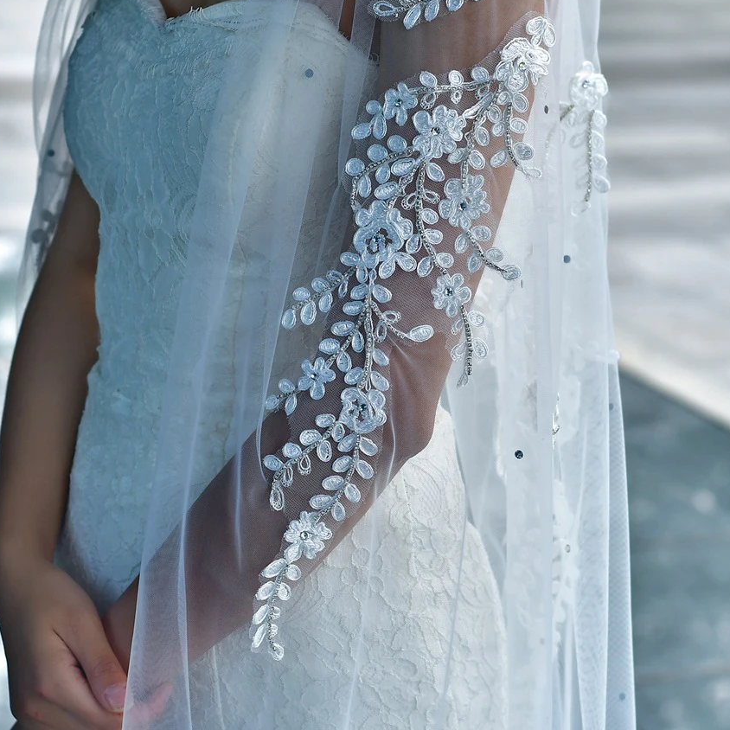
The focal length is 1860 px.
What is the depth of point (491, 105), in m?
0.971
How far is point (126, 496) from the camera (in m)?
1.119
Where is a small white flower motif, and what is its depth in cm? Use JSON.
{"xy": [380, 233], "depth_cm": 97.5}
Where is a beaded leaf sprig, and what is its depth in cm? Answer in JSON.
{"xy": [389, 253], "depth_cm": 96.9}
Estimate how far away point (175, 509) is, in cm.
104.6
